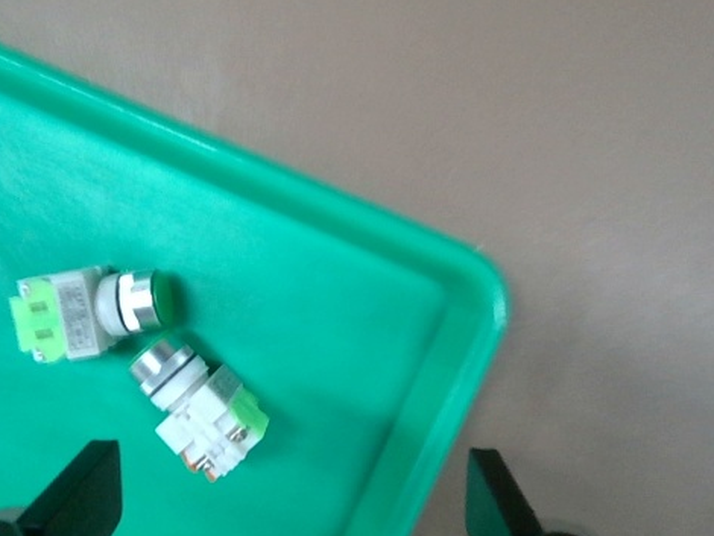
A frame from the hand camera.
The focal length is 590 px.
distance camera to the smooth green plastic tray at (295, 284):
277 millimeters
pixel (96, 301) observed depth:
248 millimeters
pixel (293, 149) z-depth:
271 millimeters
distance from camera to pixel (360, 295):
278 millimeters
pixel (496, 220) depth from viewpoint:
277 millimeters
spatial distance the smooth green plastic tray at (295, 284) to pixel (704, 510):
227 millimeters
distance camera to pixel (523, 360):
284 millimeters
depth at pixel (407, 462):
273 millimeters
